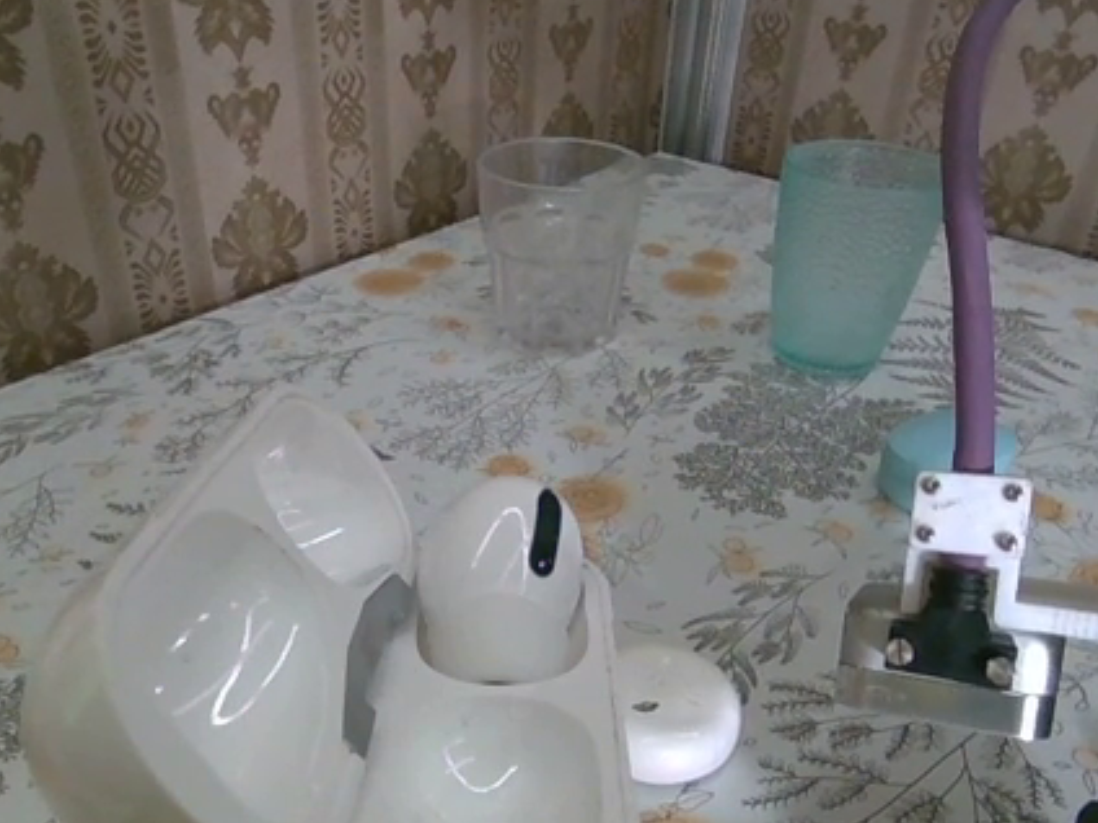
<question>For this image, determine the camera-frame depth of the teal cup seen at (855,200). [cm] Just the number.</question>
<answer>44.1</answer>
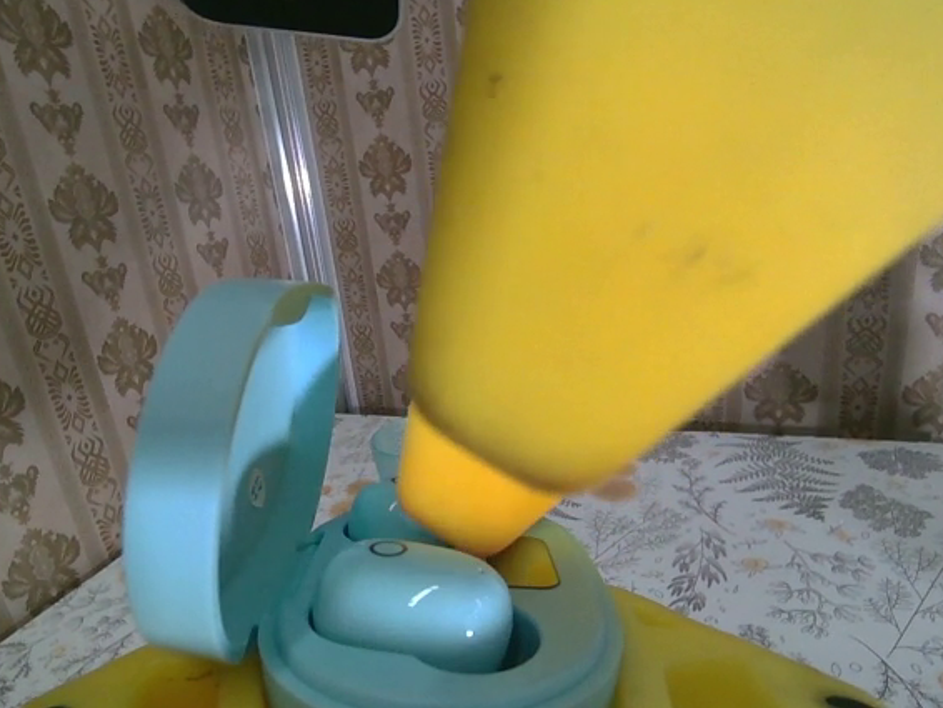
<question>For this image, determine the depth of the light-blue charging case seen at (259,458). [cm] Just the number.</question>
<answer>7.9</answer>
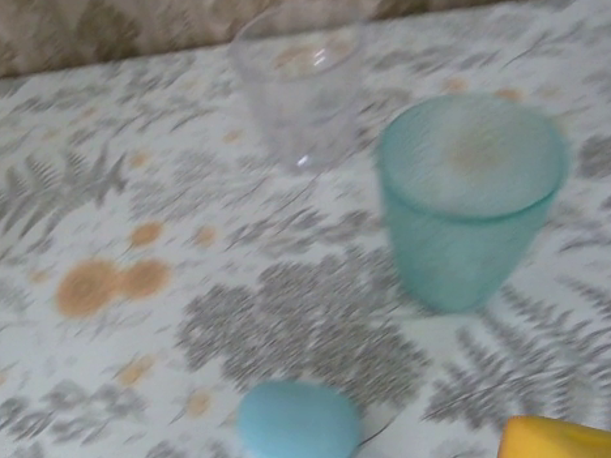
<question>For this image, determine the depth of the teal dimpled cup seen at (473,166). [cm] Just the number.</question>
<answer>22.6</answer>
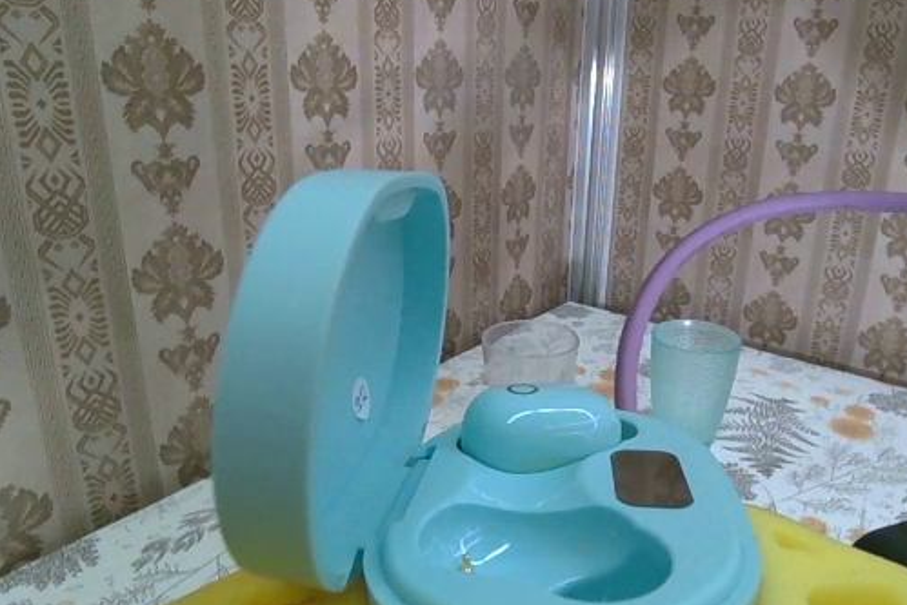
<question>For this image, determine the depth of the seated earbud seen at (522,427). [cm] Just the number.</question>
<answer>8.5</answer>
